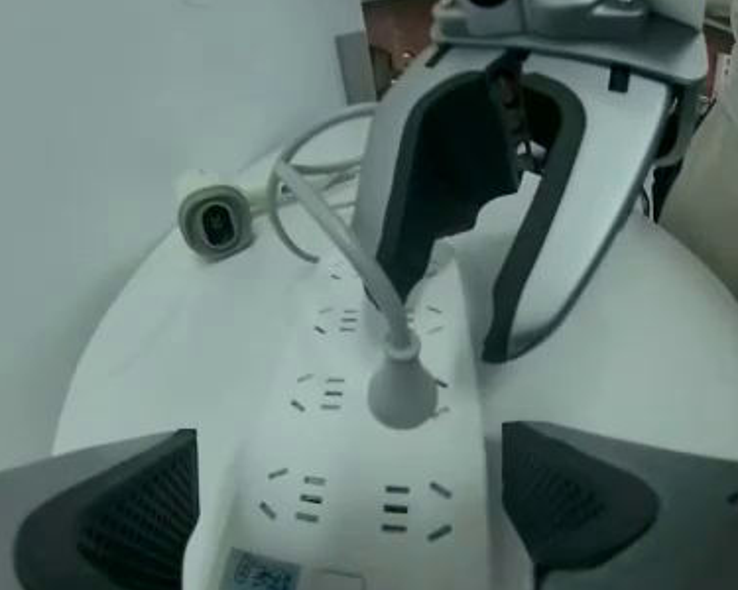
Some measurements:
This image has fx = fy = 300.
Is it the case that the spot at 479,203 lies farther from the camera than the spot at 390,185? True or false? true
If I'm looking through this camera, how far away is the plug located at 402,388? 9.7 centimetres
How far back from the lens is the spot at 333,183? 36.3 centimetres
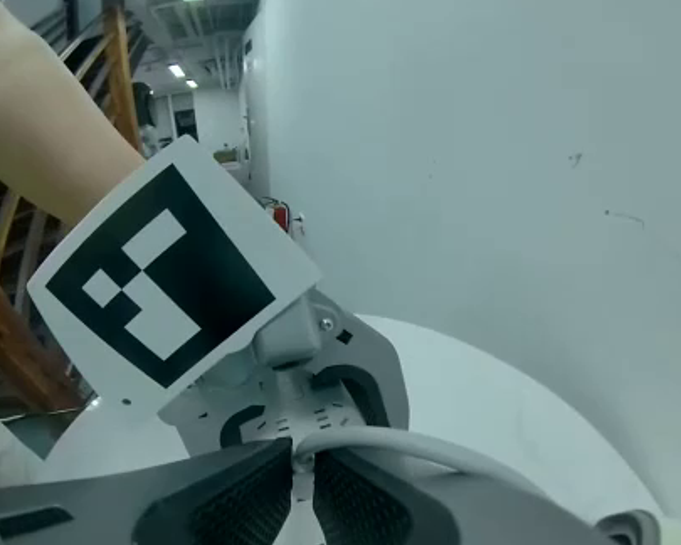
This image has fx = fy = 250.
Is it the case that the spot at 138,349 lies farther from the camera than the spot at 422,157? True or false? false
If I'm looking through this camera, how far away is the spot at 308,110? 105.3 centimetres
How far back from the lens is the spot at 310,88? 99.2 centimetres
